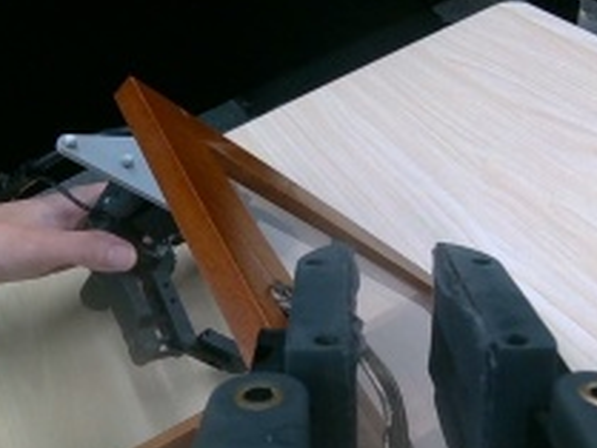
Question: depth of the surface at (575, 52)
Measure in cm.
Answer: 54

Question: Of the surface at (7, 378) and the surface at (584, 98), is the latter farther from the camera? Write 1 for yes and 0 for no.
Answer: 1

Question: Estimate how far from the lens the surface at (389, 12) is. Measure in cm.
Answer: 126

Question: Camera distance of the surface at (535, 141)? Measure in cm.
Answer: 47

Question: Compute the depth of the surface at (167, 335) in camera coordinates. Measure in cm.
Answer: 35

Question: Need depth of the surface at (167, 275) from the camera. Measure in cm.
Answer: 37

